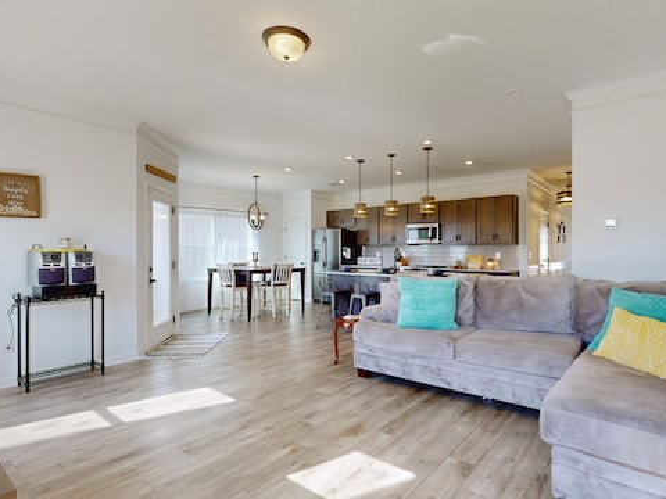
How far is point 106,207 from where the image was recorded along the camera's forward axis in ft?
14.2

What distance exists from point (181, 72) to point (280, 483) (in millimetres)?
3072

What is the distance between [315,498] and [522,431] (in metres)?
1.51

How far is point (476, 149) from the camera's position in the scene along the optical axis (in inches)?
206

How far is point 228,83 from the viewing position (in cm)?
340

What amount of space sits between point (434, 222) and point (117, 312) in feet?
18.0

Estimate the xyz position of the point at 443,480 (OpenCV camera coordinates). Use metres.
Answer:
(0.62, 1.27, 2.04)

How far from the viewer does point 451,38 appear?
8.29ft

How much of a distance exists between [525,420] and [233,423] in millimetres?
2142

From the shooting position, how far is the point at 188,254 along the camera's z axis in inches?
321

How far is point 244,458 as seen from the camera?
2386 mm

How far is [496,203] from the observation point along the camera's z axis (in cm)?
659

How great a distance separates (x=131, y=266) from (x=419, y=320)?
3259 millimetres

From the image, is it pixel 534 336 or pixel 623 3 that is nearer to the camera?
pixel 623 3

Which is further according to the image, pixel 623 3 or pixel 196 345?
pixel 196 345

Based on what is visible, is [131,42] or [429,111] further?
[429,111]

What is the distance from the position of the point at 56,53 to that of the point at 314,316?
5.26 m

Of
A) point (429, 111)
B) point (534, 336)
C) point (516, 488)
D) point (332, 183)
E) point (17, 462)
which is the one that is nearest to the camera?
point (516, 488)

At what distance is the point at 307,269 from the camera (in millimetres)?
9191

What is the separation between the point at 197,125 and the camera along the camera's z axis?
14.9 ft

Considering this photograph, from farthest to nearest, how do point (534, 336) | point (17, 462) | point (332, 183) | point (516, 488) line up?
point (332, 183)
point (534, 336)
point (17, 462)
point (516, 488)

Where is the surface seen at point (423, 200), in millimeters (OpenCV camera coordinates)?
(1408, -753, 5687)

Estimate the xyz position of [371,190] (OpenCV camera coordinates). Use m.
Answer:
(0.94, -1.39, 8.89)
